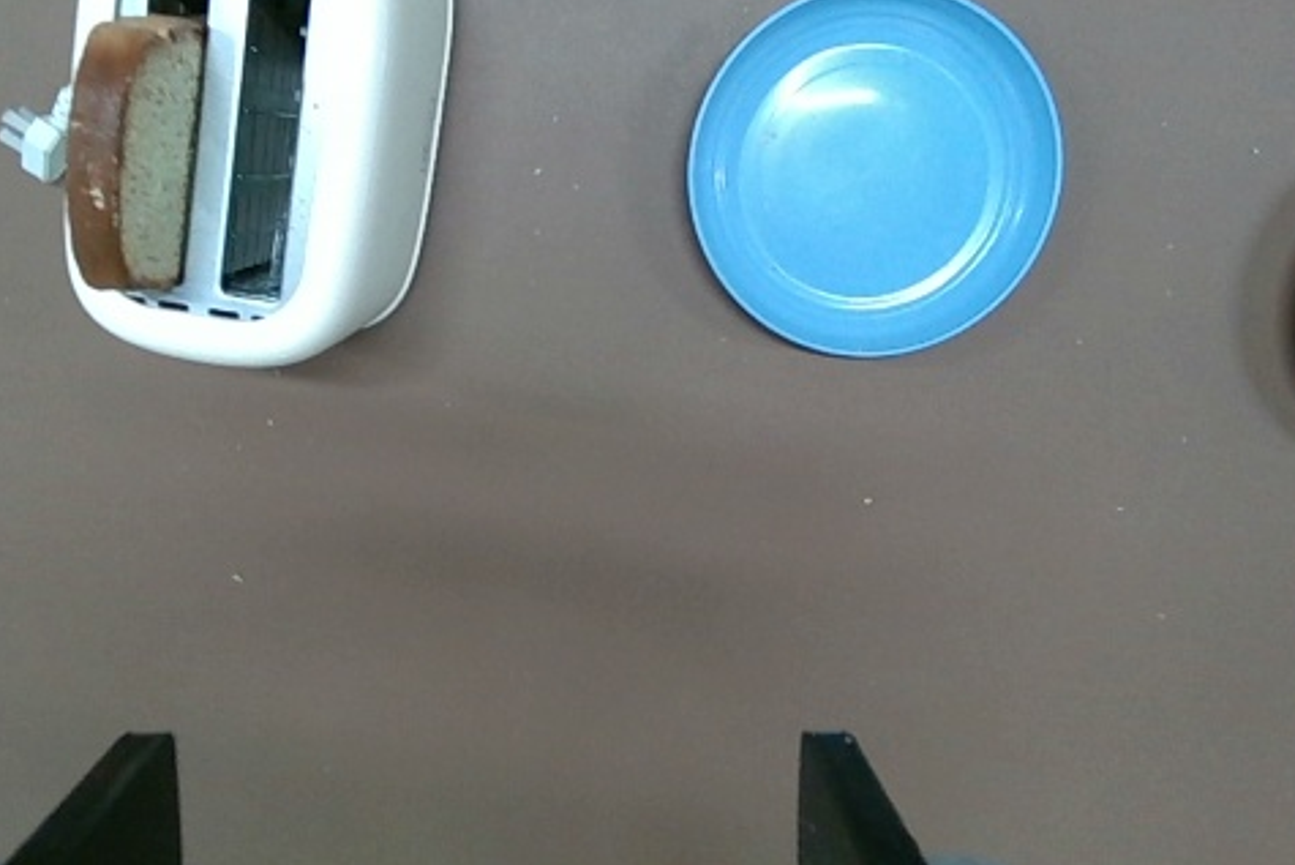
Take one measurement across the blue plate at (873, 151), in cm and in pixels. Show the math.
Actual size: about 19.7 cm
Endpoints: (691, 169), (1061, 169)
Size in the image = 1061 - 691 = 370 px
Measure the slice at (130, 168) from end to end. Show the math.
Actual size: about 9.9 cm
Endpoints: (120, 287), (143, 18)
Size in the image = sqrt((143 - 120)^2 + (287 - 18)^2) = 270 px
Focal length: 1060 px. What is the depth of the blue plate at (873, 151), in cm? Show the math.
Depth = focal length * actual size / size in the image = 1060 * 19.7 / 370 = 56.4 cm
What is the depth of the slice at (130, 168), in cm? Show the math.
Depth = focal length * actual size / size in the image = 1060 * 9.9 / 270 = 38.9 cm
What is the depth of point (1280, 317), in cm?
58.9
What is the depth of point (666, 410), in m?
0.61
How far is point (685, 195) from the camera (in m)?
0.59
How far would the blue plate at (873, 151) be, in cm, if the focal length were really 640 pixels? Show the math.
Depth = focal length * actual size / size in the image = 640 * 19.7 / 370 = 34.1 cm
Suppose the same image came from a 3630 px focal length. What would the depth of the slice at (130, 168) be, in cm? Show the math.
Depth = focal length * actual size / size in the image = 3630 * 9.9 / 270 = 133.1 cm
